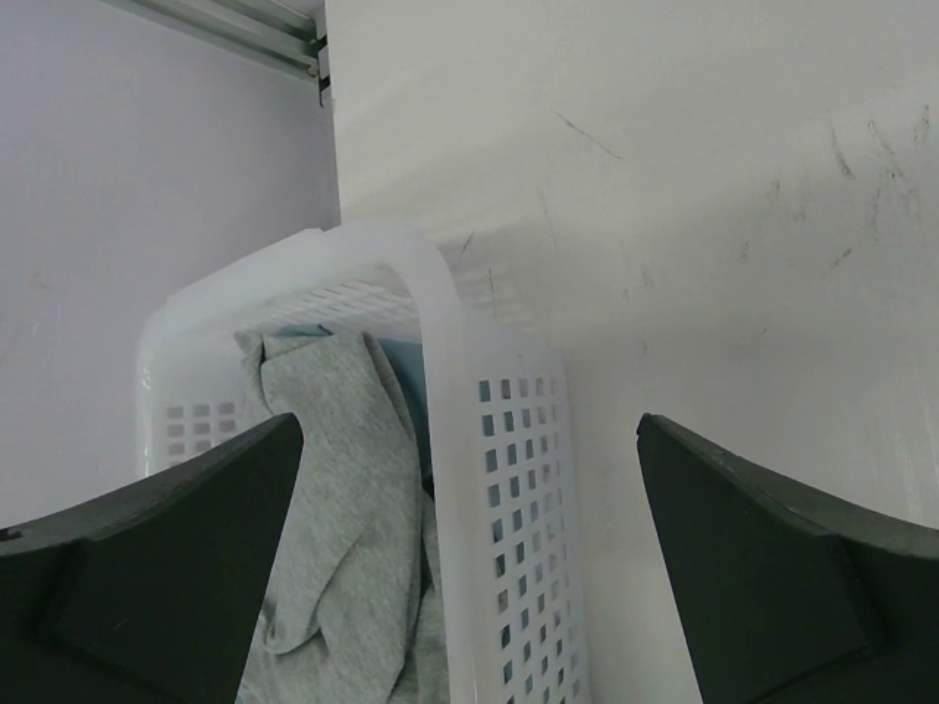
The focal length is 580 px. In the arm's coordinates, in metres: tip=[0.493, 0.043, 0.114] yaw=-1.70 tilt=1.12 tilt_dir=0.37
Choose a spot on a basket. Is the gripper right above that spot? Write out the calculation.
Basket: pixel (373, 277)
Going straight down, the gripper lands at: (465, 427)
Error right in the picture ~ -0.043 m
Error up in the picture ~ 0.044 m
Picture right, in the arm's axes = (cos(yaw), sin(yaw)) = (cos(-1.70), sin(-1.70)) = (-0.129, -0.992)
Picture up, in the arm's axes = (-sin(yaw), cos(yaw)) = (0.992, -0.129)
Move = error right * picture right + error up * picture up = -0.043 * (-0.129, -0.992) + 0.044 * (0.992, -0.129) = (0.049, 0.037) m
Goal = tip + move = (0.493, 0.043) + (0.049, 0.037) = (0.542, 0.080) m
Distance to move = sqrt(0.049**2 + 0.037**2) = 0.061 m
Lined up (within 0.02 m)? 0.061 >= 0.02, so no
